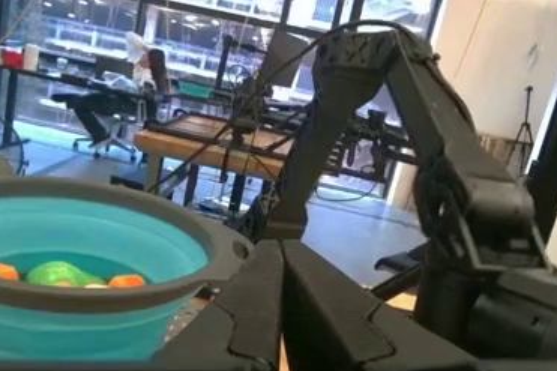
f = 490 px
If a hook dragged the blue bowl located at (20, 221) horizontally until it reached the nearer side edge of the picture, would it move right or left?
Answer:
left
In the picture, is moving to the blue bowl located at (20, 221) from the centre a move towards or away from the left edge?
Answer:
towards
